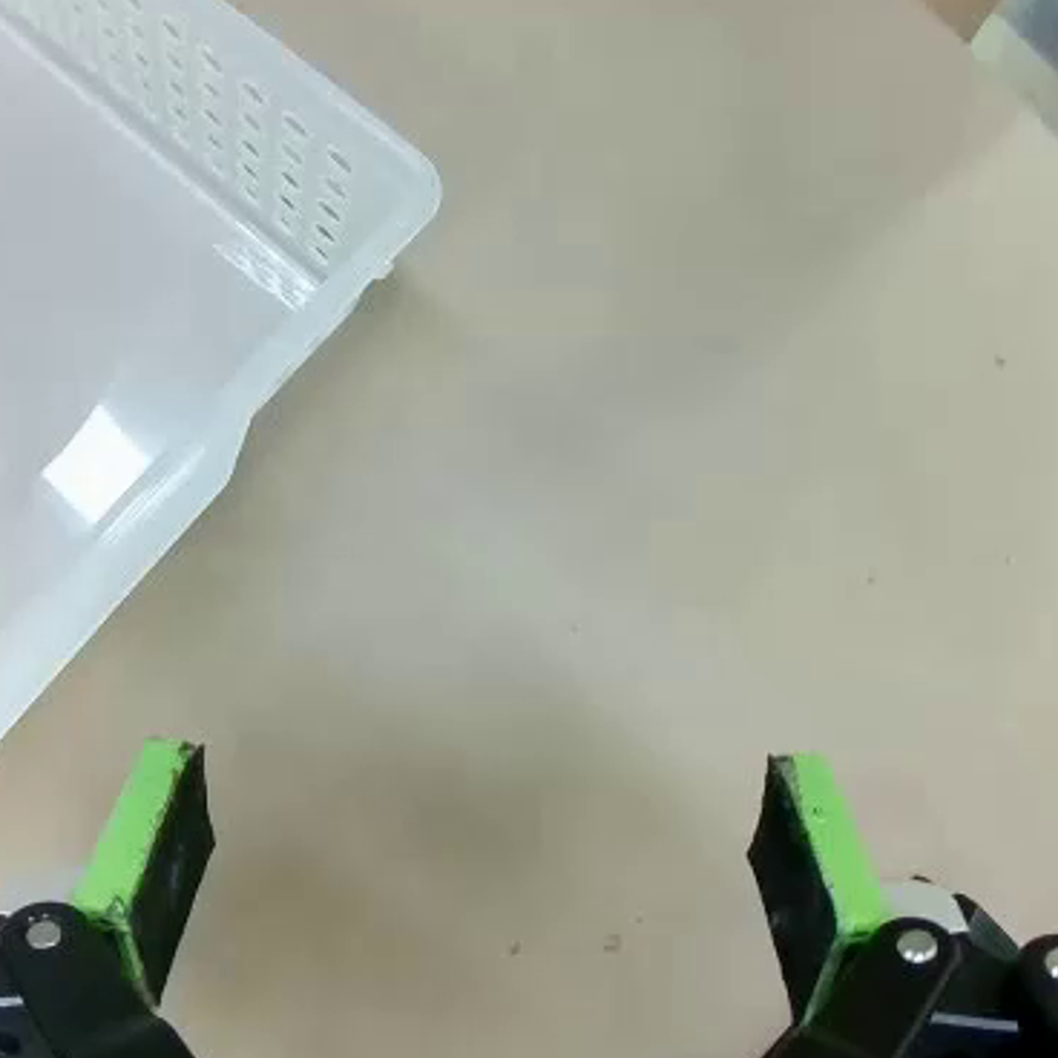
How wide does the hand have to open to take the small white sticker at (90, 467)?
0.9 in

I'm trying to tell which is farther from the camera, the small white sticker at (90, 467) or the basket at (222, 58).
the small white sticker

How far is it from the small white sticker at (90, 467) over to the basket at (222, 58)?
4.3 in

